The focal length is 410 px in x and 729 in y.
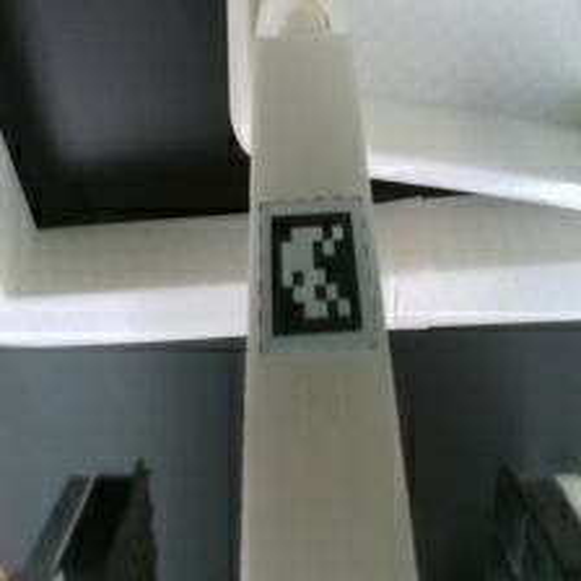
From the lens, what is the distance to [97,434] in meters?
0.294

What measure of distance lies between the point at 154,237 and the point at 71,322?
45mm

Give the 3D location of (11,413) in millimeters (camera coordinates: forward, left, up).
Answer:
(288, 199, -51)

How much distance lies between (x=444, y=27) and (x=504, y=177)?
1.66 inches

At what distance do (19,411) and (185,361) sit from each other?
0.422 feet

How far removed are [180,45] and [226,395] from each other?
0.138 meters

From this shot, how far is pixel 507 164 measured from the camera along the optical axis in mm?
170

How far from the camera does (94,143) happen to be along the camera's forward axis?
19.7 centimetres

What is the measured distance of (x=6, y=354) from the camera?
0.864 ft

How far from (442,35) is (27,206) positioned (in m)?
0.206

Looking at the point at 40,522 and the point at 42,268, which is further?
the point at 40,522

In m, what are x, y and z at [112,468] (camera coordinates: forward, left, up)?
(0.311, 0.137, -0.077)

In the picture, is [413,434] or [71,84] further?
[413,434]

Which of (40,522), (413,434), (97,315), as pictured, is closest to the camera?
(97,315)

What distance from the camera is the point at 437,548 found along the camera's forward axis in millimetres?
338

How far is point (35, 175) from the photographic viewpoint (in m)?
0.205

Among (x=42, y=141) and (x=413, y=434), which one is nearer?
(x=42, y=141)

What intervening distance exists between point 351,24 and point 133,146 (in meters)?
0.107

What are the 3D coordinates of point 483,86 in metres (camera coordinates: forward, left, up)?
(0.178, -0.082, 0.048)

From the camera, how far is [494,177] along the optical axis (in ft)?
0.548

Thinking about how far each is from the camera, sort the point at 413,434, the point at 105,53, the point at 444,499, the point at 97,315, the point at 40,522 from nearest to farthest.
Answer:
the point at 105,53, the point at 97,315, the point at 413,434, the point at 444,499, the point at 40,522

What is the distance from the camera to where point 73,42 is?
0.580 ft

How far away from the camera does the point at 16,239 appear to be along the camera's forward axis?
0.668 feet
